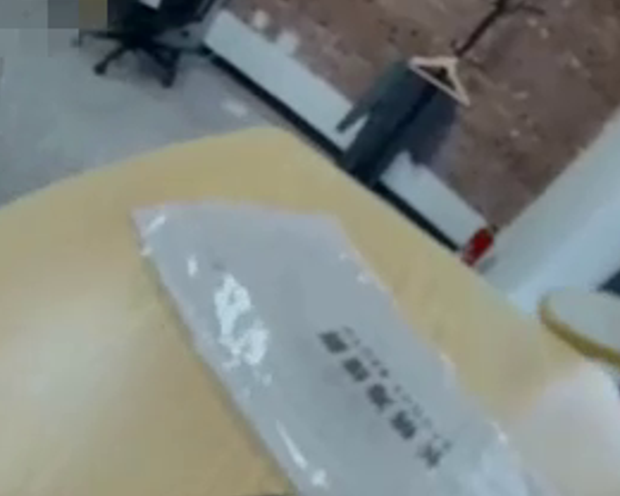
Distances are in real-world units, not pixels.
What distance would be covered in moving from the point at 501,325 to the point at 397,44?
8.061 ft

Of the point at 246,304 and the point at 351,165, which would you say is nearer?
the point at 246,304

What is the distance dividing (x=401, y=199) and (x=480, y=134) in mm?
712

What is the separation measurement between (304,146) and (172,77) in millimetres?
2228

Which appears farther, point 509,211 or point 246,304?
point 509,211

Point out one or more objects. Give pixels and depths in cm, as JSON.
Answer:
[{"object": "coat stand", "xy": [482, 27], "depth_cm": 180.9}, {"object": "bag", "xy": [377, 432], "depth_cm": 18.6}]

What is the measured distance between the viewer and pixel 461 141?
7.512 ft

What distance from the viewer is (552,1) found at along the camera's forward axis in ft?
5.805

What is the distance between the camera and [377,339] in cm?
24.9

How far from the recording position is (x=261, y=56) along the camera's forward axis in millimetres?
2785

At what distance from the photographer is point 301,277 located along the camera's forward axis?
0.879ft

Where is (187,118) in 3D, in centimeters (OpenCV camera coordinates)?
(-69.0, -70.3, 211.2)

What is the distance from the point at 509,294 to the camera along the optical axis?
1.317m

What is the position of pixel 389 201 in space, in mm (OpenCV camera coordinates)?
(554, -346, 2626)

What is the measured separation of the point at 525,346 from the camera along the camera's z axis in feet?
1.147

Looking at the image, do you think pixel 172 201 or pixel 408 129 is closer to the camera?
pixel 172 201

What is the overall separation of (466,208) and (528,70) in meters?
1.021

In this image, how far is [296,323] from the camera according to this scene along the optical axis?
0.231 metres
